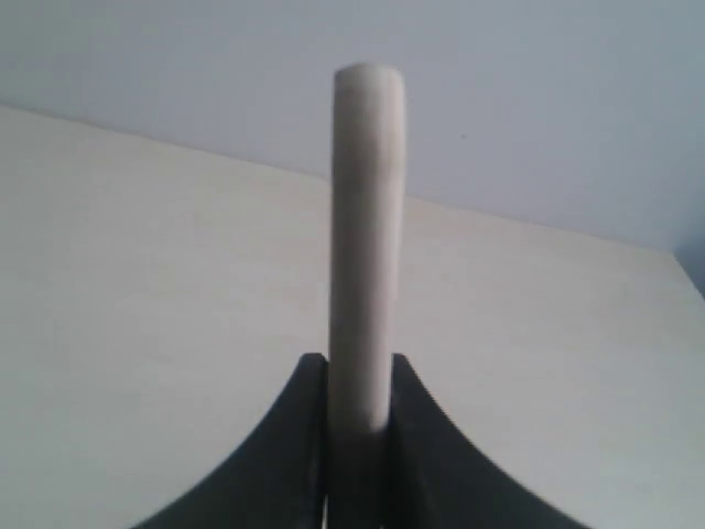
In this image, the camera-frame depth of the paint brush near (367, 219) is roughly 8.1 centimeters.
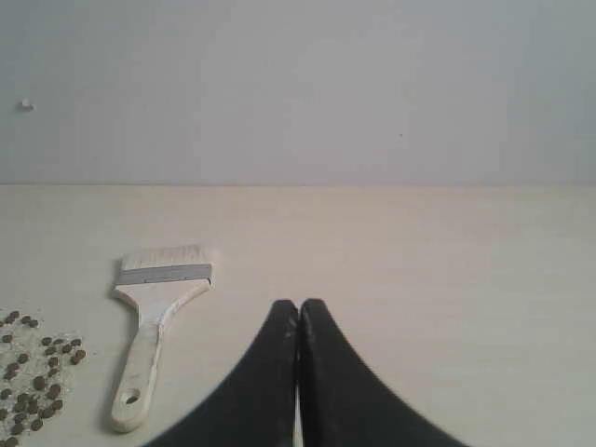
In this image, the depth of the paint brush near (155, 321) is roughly 42.8 centimeters.
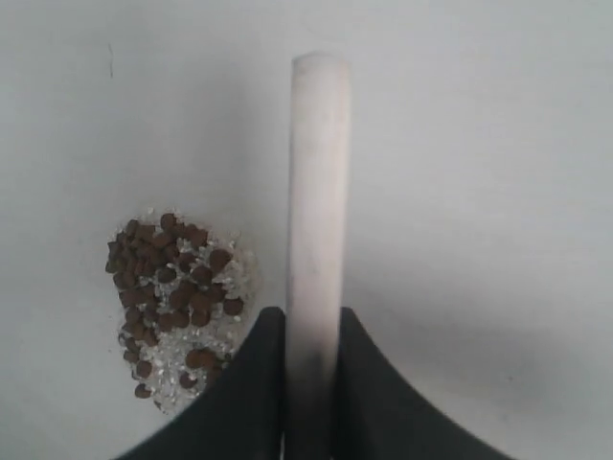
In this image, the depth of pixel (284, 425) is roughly 9.4 centimeters.
